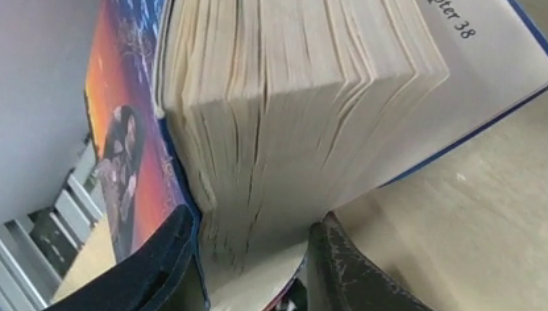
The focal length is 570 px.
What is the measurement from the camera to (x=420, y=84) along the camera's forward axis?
0.109 meters

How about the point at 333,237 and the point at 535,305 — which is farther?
the point at 535,305

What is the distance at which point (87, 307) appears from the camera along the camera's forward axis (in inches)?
3.26

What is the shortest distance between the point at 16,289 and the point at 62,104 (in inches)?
6.51

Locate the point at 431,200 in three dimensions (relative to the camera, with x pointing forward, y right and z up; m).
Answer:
(0.208, 0.058, -0.016)

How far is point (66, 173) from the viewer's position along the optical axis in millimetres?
395

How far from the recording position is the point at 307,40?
103 mm

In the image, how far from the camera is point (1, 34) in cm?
25.8

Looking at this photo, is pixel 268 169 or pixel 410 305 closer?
pixel 410 305

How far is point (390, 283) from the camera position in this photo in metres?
0.094

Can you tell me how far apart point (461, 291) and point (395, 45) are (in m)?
0.136

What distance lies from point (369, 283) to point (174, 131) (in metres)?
0.043

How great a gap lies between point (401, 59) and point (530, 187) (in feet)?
0.337

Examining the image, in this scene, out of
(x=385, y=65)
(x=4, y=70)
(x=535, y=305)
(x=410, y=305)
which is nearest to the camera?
(x=410, y=305)

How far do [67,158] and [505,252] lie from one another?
0.962 feet

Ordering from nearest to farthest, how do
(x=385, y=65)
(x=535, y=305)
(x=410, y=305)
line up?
1. (x=410, y=305)
2. (x=385, y=65)
3. (x=535, y=305)

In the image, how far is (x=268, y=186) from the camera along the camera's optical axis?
0.386ft

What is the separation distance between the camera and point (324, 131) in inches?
4.38

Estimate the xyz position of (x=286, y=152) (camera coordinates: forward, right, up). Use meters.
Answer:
(0.112, 0.003, 0.001)

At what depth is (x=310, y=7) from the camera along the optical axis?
0.345 ft

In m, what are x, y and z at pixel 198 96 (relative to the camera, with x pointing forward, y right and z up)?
(0.098, -0.013, 0.010)

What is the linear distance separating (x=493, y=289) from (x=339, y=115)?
12.9cm
